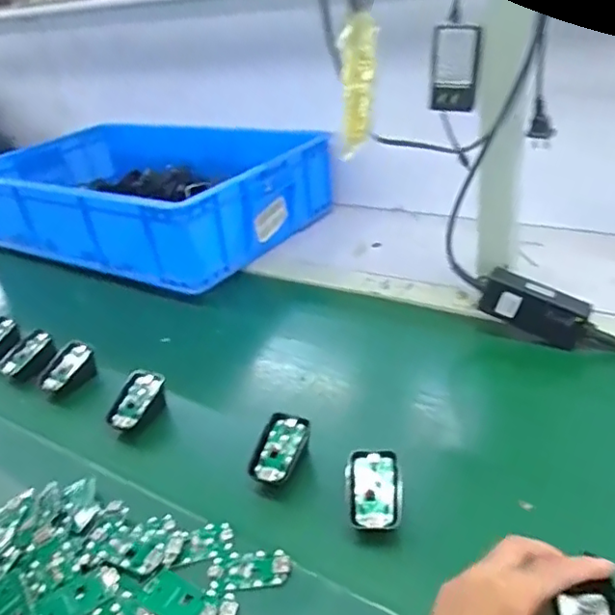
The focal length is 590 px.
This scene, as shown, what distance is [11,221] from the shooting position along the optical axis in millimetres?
1108

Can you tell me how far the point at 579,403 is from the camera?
0.680m

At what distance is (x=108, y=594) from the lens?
1.493ft

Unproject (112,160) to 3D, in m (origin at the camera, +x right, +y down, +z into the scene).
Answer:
(-0.485, -0.365, 1.463)

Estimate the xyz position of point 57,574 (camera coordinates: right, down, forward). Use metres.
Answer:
(-0.200, 0.214, 0.471)

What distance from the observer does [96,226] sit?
3.019 feet

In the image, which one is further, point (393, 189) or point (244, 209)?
point (393, 189)

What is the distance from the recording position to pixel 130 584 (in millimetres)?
462

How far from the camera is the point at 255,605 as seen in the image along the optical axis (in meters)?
0.446

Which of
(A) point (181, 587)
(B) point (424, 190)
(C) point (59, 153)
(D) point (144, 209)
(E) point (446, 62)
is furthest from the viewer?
(C) point (59, 153)

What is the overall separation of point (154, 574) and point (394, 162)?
2.695 feet

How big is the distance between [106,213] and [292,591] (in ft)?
2.111

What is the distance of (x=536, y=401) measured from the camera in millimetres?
688

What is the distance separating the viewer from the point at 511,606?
347mm

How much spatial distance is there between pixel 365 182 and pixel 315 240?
0.162 metres

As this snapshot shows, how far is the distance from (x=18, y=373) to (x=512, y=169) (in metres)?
0.650

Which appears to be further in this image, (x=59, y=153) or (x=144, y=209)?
(x=59, y=153)

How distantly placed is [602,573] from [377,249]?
0.644 metres

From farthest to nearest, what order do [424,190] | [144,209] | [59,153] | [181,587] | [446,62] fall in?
[59,153] > [424,190] > [144,209] > [446,62] > [181,587]

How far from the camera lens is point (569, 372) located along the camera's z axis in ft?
2.252

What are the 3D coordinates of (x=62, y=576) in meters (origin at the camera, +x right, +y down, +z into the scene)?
(-0.195, 0.215, 0.469)

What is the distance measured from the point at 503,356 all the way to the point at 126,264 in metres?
0.591

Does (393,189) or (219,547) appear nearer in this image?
(219,547)
